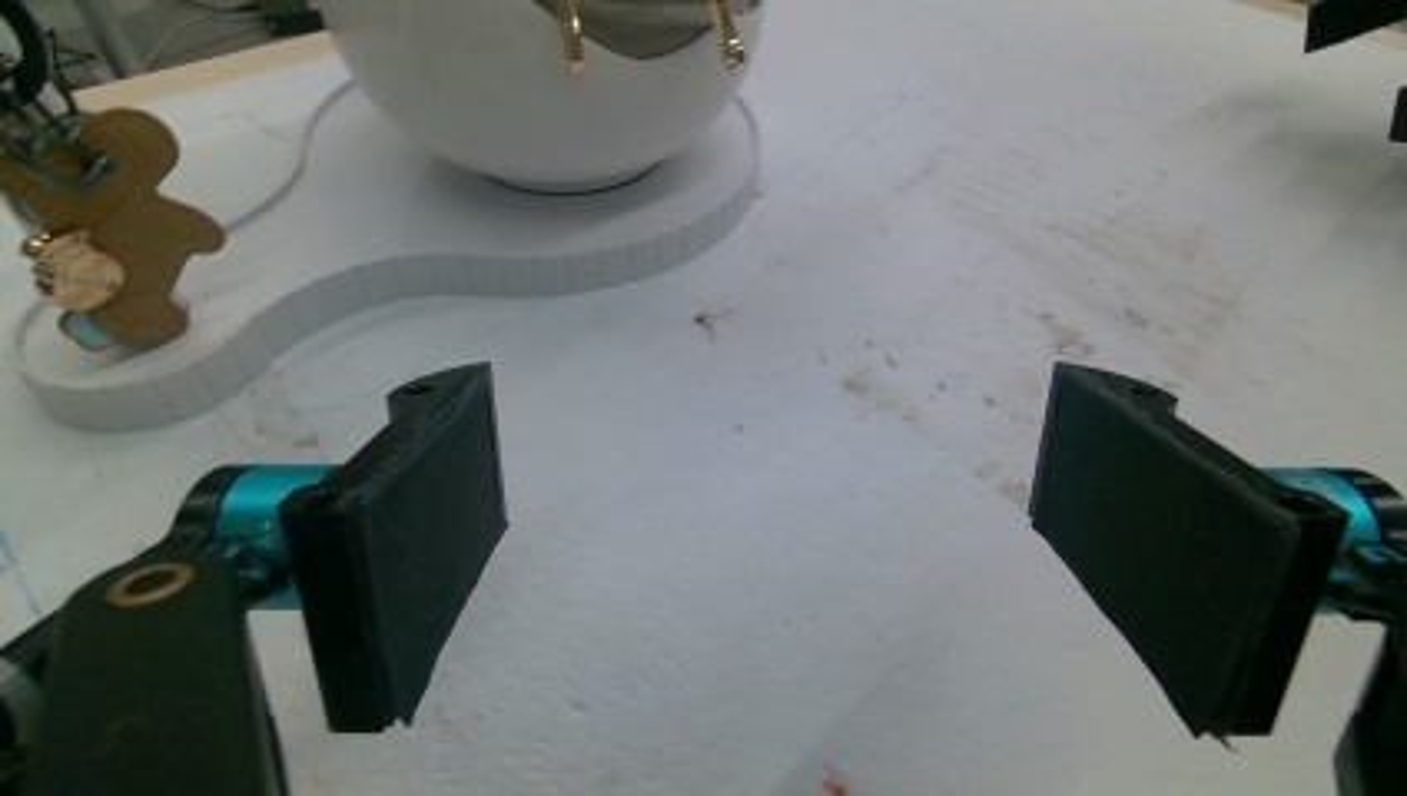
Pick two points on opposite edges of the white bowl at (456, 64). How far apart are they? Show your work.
Actual size ≈ 10.8 cm
Edge pixels: (366, 96), (731, 96)
Apparent size = 731 − 366 = 365 px
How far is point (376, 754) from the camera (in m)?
0.132
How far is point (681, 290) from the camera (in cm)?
23.2
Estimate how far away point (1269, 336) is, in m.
0.238
